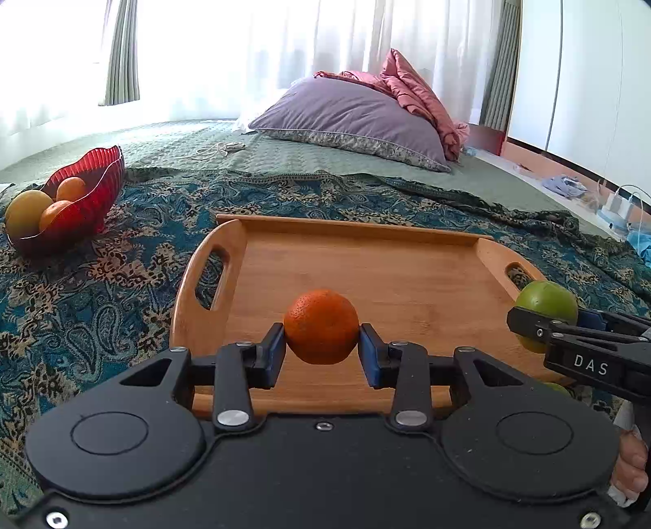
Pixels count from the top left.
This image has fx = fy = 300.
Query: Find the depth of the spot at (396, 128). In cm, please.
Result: 88.9 centimetres
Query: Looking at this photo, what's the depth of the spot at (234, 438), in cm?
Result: 5.3 centimetres
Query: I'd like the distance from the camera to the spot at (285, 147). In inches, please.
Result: 34.8 inches
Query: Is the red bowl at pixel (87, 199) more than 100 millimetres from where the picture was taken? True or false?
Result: true
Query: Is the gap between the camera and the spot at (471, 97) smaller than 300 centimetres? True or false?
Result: true
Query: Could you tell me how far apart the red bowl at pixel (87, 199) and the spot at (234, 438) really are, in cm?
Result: 34.7 centimetres
